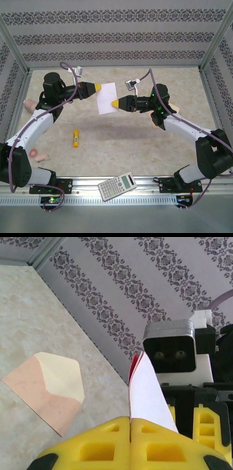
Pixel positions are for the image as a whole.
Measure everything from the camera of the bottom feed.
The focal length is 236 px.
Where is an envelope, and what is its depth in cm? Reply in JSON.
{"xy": [46, 393], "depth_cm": 49.9}
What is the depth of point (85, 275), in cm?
79.8
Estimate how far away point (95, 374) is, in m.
0.679
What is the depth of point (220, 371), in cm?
27.0
